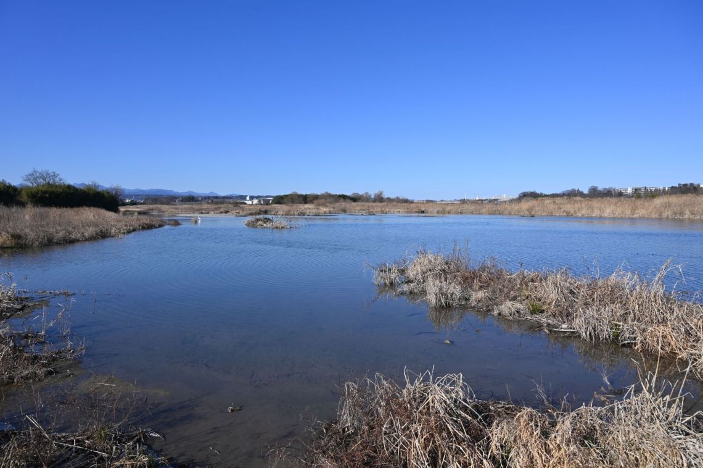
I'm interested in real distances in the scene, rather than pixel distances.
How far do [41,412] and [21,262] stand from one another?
49.5 ft

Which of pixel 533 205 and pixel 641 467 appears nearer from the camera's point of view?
pixel 641 467

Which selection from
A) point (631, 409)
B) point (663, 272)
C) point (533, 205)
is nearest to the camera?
point (631, 409)

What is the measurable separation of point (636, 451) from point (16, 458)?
5.30 m

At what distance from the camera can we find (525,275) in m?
10.8

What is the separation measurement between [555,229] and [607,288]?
2470 cm

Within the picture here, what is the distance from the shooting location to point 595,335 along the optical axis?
791cm

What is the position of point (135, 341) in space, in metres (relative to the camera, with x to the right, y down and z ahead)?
(-4.16, 2.06, 7.76)

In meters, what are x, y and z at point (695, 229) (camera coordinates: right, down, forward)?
(23.85, -0.32, 27.95)

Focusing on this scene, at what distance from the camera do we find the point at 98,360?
6.74 meters

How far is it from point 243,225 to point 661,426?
1461 inches

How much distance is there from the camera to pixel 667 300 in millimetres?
7977

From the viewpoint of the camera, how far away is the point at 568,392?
5820 mm

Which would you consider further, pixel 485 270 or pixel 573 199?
pixel 573 199

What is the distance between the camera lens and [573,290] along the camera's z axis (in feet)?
30.1

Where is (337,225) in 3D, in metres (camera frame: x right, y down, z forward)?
(-1.36, -0.87, 39.44)

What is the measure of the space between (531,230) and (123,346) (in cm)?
2946

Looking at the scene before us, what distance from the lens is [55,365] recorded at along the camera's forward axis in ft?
20.9

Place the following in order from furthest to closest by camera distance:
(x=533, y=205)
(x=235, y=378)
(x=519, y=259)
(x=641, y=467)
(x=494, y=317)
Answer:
(x=533, y=205)
(x=519, y=259)
(x=494, y=317)
(x=235, y=378)
(x=641, y=467)

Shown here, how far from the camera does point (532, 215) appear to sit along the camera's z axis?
5344 cm

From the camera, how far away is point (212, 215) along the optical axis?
57.6 meters

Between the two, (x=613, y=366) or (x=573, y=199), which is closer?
(x=613, y=366)

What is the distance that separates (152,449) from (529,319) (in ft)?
25.5
